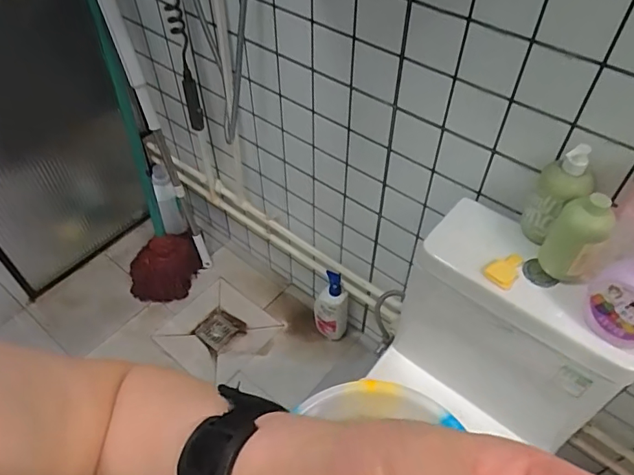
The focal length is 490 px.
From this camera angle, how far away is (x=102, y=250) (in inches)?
67.20

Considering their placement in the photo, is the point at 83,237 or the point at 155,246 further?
the point at 83,237

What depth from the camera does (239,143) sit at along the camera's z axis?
1.283 metres

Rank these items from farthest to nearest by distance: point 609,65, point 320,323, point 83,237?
point 83,237 → point 320,323 → point 609,65

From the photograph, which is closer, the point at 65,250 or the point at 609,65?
the point at 609,65

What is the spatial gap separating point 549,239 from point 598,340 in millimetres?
159

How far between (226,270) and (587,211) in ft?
3.728

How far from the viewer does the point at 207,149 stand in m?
1.376

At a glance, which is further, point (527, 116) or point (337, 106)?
point (337, 106)

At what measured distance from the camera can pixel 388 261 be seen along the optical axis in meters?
1.226

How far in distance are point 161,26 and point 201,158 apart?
1.346ft

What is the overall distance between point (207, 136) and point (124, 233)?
57.5 cm

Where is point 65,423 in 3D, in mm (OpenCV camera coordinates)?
(-127, 94, 248)

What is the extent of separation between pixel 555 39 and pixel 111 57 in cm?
95.9

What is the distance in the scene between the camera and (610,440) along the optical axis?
1.043 metres

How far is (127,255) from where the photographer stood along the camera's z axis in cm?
173.0

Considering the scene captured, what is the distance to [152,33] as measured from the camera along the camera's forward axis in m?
1.143

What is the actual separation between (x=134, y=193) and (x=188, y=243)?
23.4 centimetres

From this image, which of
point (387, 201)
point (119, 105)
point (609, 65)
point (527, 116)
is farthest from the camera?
point (119, 105)

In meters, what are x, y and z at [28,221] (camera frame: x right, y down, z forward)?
(-0.963, -0.053, 1.646)

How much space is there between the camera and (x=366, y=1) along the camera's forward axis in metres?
0.745

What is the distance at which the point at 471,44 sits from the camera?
0.739 meters

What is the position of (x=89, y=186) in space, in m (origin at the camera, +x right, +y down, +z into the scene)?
(-0.713, -0.161, 1.539)
